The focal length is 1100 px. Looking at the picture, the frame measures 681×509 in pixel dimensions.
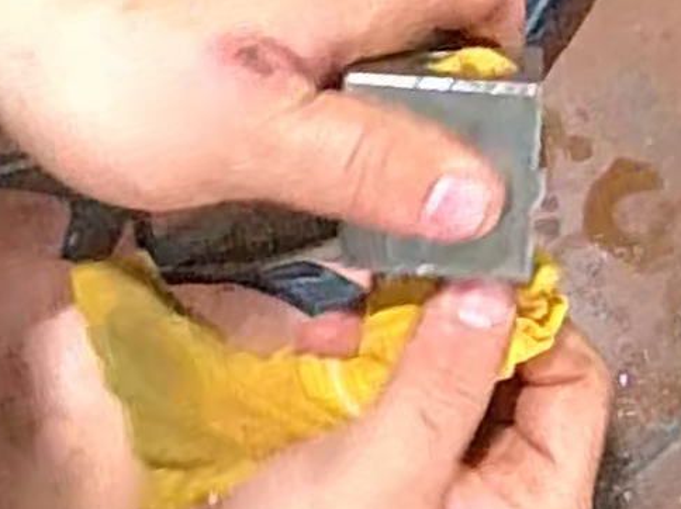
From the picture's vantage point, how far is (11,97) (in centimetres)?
26.1

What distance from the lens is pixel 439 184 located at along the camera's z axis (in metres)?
0.255

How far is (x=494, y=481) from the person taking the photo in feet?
0.968

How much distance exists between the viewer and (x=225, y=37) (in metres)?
0.256

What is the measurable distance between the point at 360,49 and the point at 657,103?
1.470 feet

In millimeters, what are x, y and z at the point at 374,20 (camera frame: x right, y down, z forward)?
(9, -59, 273)

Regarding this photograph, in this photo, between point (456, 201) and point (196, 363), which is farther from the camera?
point (196, 363)

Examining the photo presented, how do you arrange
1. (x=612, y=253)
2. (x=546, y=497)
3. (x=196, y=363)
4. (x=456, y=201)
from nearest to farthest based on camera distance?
(x=456, y=201) → (x=546, y=497) → (x=196, y=363) → (x=612, y=253)

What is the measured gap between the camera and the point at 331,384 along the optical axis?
1.006 ft

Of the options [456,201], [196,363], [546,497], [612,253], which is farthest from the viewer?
[612,253]

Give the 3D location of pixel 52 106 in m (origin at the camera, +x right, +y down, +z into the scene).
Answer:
(-0.065, -0.034, 0.259)

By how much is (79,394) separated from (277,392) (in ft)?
0.731

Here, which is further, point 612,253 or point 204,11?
point 612,253

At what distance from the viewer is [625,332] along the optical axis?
0.631 m

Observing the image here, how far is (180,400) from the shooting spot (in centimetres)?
32.4

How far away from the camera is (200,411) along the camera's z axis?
0.318 m

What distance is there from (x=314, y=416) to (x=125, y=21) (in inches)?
4.55

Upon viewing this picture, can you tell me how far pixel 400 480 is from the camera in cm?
27.2

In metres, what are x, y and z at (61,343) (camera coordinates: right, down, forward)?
(-0.123, 0.038, 0.521)

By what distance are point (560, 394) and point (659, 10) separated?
1.504 ft

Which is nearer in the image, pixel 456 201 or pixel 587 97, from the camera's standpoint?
pixel 456 201

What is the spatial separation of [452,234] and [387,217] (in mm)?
16

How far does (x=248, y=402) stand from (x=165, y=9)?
0.111 metres
